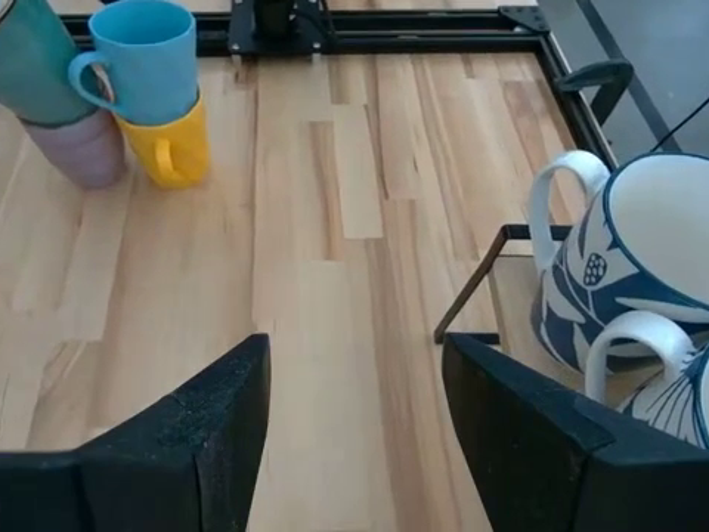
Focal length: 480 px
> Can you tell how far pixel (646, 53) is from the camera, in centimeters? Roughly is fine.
Roughly 218 cm.
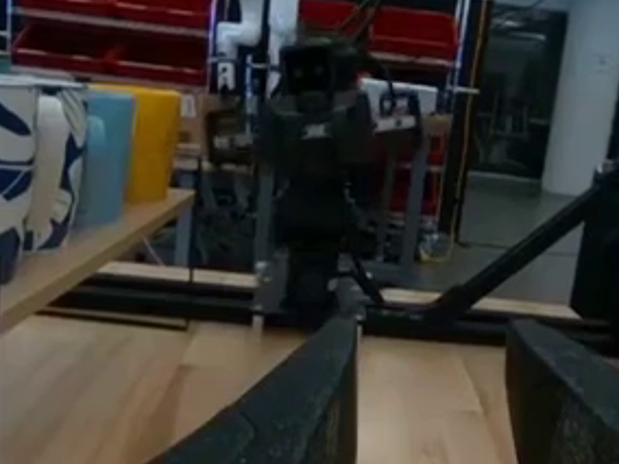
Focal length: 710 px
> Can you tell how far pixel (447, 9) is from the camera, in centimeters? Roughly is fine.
Roughly 471 cm.
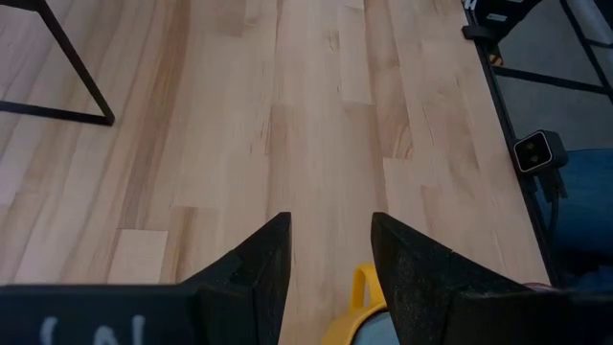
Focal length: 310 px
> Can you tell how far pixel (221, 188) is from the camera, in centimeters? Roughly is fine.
Roughly 33 cm.
